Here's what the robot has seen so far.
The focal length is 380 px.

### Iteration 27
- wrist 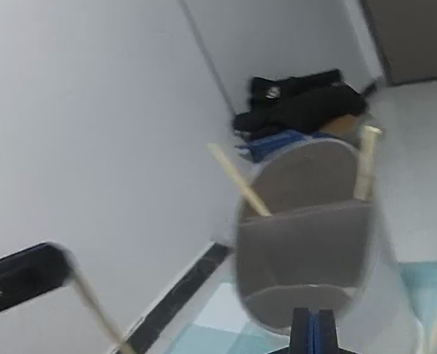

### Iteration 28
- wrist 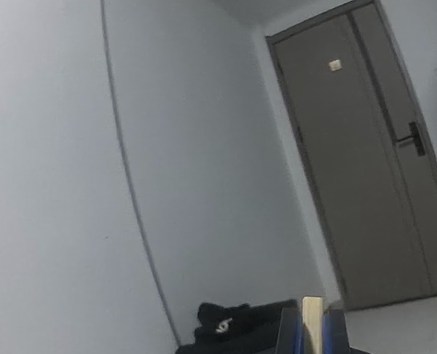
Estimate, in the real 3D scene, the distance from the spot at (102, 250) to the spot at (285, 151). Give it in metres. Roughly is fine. Roughly 1.7 m.
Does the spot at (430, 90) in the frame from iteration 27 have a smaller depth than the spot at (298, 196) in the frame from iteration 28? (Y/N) Y.
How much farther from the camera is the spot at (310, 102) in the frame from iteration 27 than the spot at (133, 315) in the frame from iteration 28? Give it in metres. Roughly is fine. 0.2 m.
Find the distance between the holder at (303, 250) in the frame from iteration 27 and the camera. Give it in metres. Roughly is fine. Roughly 0.3 m.
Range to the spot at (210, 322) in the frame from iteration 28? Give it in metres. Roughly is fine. Roughly 1.4 m.
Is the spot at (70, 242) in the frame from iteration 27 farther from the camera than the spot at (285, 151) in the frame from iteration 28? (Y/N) N.
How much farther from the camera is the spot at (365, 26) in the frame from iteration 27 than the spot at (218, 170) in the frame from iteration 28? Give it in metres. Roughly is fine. 0.5 m.
